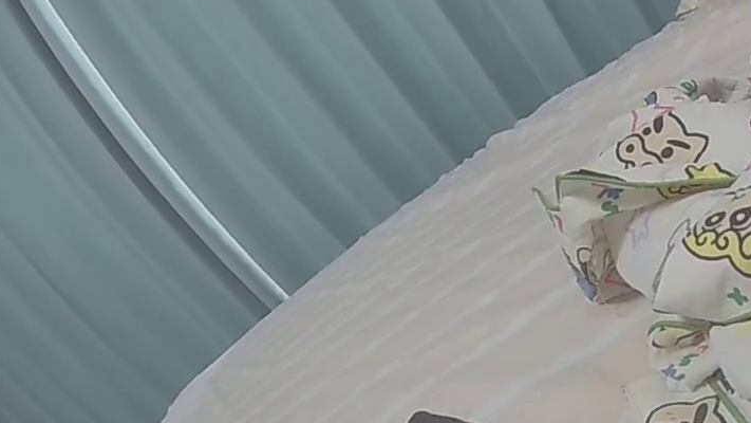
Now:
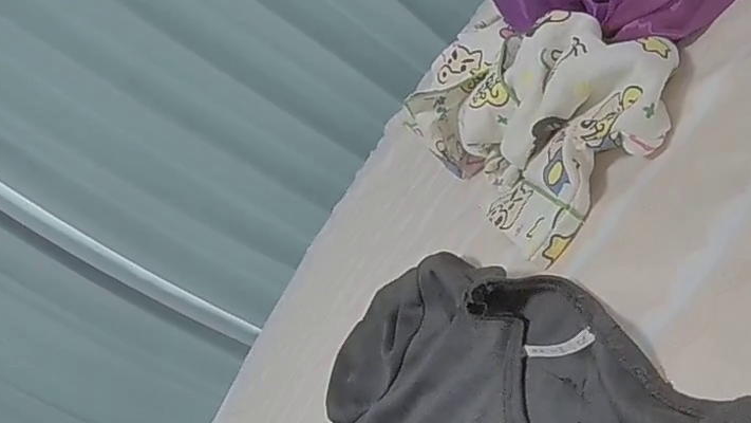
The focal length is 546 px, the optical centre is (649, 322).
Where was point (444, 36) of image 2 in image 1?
[582, 61]
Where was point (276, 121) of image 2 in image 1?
[376, 85]
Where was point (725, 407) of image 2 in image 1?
out of view
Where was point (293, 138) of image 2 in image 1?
[387, 109]
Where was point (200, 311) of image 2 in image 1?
[228, 250]
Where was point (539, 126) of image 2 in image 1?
out of view
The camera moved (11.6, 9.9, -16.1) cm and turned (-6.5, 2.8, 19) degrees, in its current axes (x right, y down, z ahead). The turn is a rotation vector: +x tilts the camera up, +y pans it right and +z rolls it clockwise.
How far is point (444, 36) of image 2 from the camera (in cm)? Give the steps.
Match in image 1: (582, 61)
Lens distortion: too large to triangulate
Depth ≈ 140.1 cm
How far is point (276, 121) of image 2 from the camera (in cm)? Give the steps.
Match in image 1: (376, 85)
Lens distortion: too large to triangulate
Depth ≈ 128.2 cm
